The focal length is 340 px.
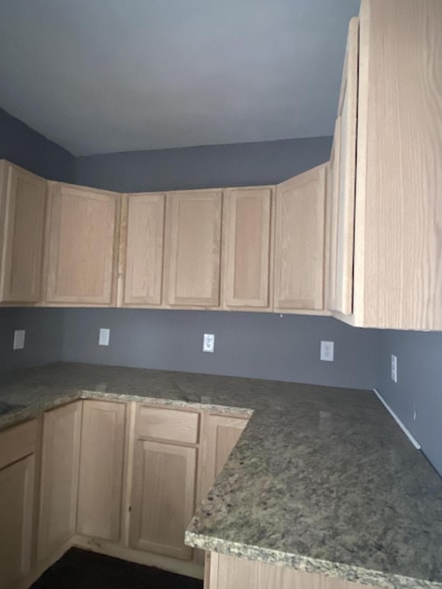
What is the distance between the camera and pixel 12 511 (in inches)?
63.6

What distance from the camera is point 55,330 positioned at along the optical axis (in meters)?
2.65

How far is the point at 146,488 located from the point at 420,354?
1582 millimetres

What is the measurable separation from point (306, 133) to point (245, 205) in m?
0.69

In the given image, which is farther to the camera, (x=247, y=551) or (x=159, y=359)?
(x=159, y=359)

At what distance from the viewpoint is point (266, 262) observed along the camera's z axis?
2.02 m

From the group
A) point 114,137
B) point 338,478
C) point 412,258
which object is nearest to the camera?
point 412,258

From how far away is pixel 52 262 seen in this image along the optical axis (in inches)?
85.0

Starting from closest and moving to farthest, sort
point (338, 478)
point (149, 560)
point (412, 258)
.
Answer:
point (412, 258)
point (338, 478)
point (149, 560)

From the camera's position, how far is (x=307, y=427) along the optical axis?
149 centimetres

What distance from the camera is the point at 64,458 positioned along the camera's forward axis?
6.31 ft

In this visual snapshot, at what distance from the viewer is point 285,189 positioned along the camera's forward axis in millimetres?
1919

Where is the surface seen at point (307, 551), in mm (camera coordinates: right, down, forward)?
(185, 538, 728)

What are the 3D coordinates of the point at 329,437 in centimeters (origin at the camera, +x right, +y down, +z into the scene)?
(45, 58, 138)

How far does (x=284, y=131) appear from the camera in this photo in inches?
86.3

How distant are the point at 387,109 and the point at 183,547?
214cm

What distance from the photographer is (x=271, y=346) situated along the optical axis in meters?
2.31

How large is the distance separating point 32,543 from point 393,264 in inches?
82.2

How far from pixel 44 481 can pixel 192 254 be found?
1469mm

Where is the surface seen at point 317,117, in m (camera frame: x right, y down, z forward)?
(0.59, -1.08, 1.99)

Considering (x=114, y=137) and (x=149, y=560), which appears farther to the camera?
(x=114, y=137)

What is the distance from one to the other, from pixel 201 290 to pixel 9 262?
108 centimetres

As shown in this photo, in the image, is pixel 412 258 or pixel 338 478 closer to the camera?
pixel 412 258
